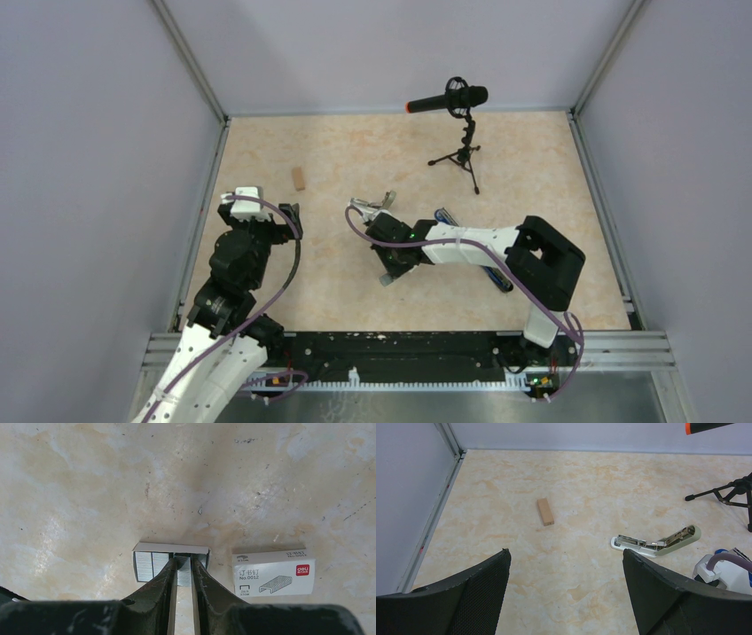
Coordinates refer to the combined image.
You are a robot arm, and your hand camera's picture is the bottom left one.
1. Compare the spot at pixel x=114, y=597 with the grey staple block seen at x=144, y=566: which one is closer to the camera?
The grey staple block seen at x=144, y=566.
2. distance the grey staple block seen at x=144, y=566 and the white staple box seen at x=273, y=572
9.2 centimetres.
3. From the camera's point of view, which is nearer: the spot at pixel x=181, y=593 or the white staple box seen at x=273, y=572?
The white staple box seen at x=273, y=572.
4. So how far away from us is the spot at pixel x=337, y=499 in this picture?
13.0 centimetres.
